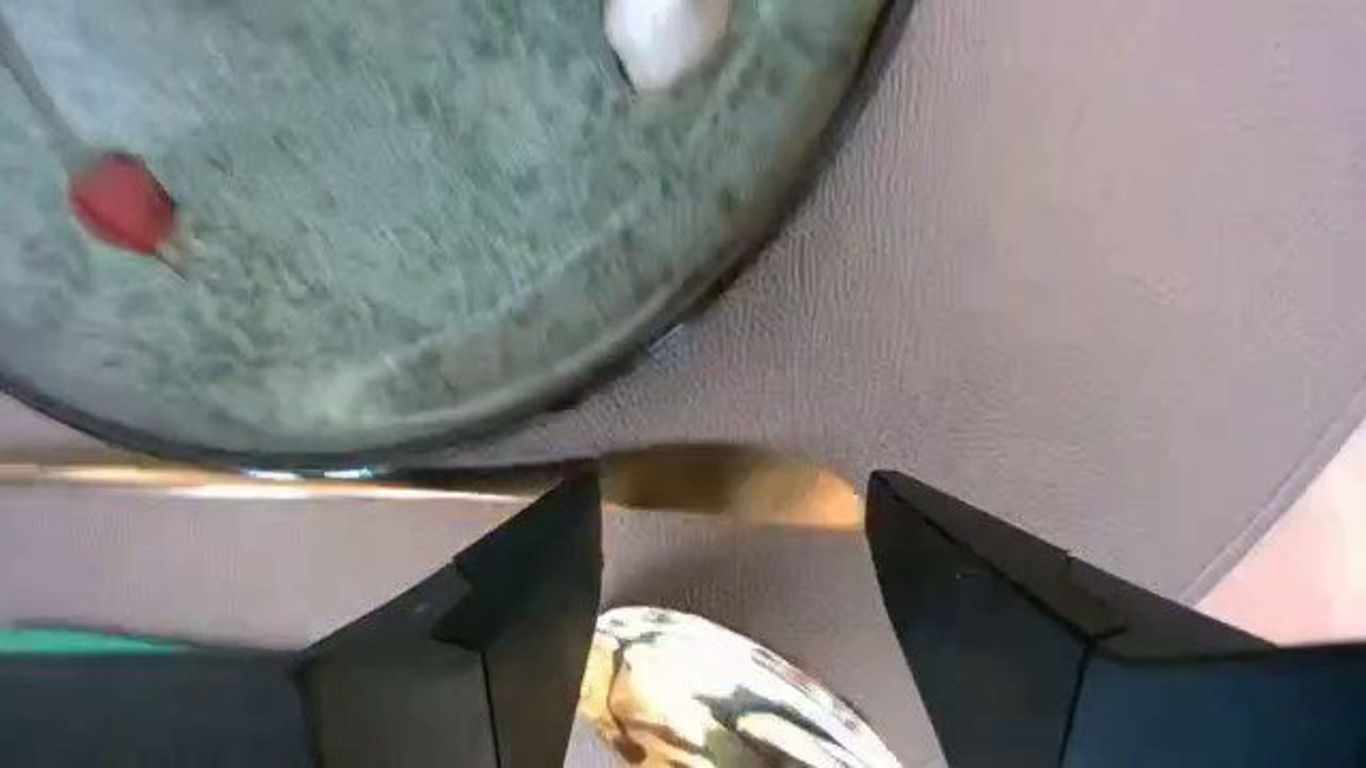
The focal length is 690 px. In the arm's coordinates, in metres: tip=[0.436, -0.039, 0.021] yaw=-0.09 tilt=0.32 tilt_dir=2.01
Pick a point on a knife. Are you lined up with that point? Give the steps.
Knife: pixel (321, 481)
Going straight down, the gripper lands at: (753, 471)
Error right in the image ≈ -0.089 m
Error up in the image ≈ -0.005 m
Image right, in the arm's axes = (cos(yaw), sin(yaw)) = (cos(-0.09), sin(-0.09)) = (0.996, -0.090)
Image up, in the arm's axes = (-sin(yaw), cos(yaw)) = (0.090, 0.996)
Move = error right × image right + error up × image up = -0.089 × (0.996, -0.090) + (-0.005) × (0.090, 0.996) = (-0.089, 0.003) m
Target = tip + move = (0.436, -0.039) + (-0.089, 0.003) = (0.347, -0.036) m
Distance to move = √((-0.089)² + 0.003²) = 0.089 m
Lined up (within 0.02 m)? 0.089 ≥ 0.02, so no
